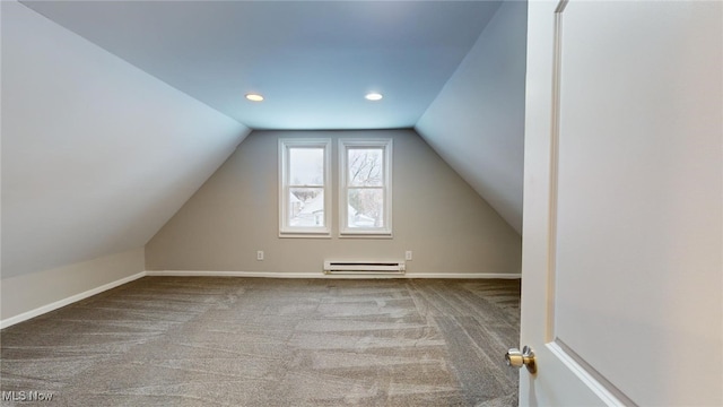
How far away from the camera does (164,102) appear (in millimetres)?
2479

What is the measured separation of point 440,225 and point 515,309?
1.48 m

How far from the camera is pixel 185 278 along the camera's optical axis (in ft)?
14.1

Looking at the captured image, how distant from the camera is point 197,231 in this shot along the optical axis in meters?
4.39

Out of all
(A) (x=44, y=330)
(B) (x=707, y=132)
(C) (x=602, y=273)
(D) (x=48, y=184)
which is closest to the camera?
(B) (x=707, y=132)

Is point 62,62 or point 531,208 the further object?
point 62,62

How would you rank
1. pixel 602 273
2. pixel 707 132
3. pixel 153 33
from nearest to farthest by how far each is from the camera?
pixel 707 132 < pixel 602 273 < pixel 153 33

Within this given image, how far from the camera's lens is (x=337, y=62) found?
2.06 m

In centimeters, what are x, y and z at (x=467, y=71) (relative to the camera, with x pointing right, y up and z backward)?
(74, 92, -211)

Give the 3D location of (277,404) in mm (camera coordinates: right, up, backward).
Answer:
(-500, -1191, -1785)

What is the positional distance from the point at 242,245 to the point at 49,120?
2775 mm

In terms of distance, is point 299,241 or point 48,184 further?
point 299,241

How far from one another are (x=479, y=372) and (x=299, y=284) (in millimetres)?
2596

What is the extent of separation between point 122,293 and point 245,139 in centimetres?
247

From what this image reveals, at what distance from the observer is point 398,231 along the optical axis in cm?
433

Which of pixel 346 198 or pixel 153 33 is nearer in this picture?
pixel 153 33

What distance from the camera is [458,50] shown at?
6.21 ft

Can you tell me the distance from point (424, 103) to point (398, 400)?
8.26ft

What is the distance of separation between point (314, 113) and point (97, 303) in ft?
10.6

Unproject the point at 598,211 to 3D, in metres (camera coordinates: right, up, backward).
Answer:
(0.41, -0.01, -0.52)

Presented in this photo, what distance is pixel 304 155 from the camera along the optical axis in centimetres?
445

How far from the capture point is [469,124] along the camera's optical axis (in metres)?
2.70

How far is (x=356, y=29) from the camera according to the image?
168cm
